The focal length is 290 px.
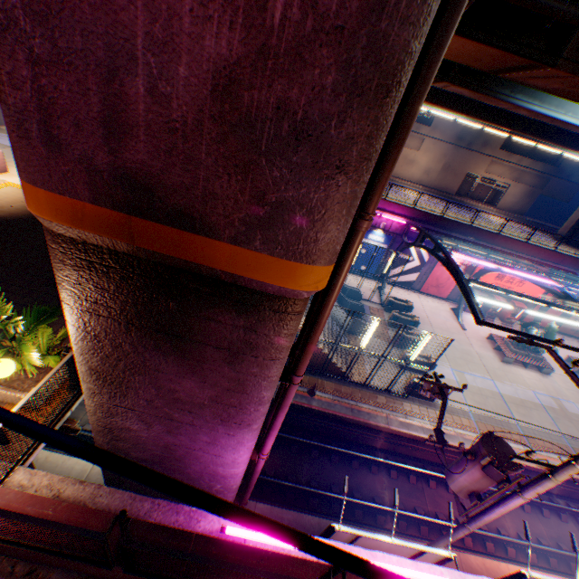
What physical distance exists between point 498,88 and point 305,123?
1116 cm

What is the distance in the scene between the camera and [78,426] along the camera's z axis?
630 centimetres

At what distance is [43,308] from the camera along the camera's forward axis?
223 inches

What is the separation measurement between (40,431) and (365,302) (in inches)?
943

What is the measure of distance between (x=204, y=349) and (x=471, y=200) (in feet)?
161

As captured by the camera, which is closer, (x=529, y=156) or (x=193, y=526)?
(x=193, y=526)

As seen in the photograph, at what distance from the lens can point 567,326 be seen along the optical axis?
27500 mm

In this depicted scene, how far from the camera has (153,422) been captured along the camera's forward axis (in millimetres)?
4895

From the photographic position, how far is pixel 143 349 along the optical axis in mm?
3900

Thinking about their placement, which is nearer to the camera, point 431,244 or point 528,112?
point 528,112

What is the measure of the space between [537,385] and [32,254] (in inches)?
1159

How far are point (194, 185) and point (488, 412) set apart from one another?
69.7ft

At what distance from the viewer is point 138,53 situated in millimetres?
2068

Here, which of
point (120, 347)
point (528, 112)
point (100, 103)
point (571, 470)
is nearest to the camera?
point (100, 103)

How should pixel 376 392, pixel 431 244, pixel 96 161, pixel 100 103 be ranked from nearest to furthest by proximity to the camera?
pixel 100 103 → pixel 96 161 → pixel 376 392 → pixel 431 244

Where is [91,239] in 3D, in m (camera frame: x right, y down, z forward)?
(-2.05, -0.52, 3.01)

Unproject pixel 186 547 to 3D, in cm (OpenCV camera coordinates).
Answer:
(-143, 359, 403)

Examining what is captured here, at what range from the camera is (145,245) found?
2936 millimetres

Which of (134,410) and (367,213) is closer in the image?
(367,213)

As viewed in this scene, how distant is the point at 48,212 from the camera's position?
113 inches

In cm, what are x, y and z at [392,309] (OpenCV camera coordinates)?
(825, 163, 2325)

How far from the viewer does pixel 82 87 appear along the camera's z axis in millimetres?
2225

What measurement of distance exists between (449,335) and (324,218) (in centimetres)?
2424
